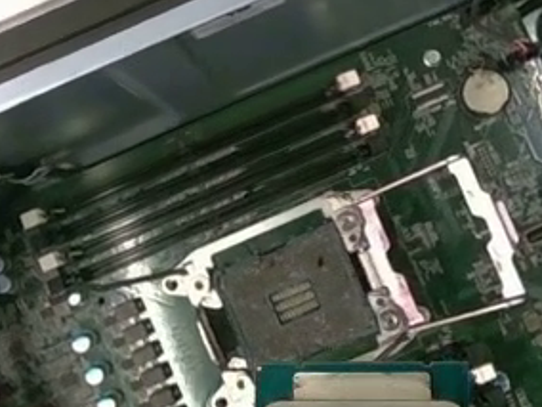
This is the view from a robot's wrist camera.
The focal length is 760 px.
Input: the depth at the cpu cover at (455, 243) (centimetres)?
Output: 33.0
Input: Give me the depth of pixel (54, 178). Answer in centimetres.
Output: 34.1
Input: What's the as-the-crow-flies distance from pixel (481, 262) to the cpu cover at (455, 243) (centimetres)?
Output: 1.4
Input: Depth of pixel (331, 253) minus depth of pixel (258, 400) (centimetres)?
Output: 17.1
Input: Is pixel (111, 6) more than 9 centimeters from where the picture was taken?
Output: Yes
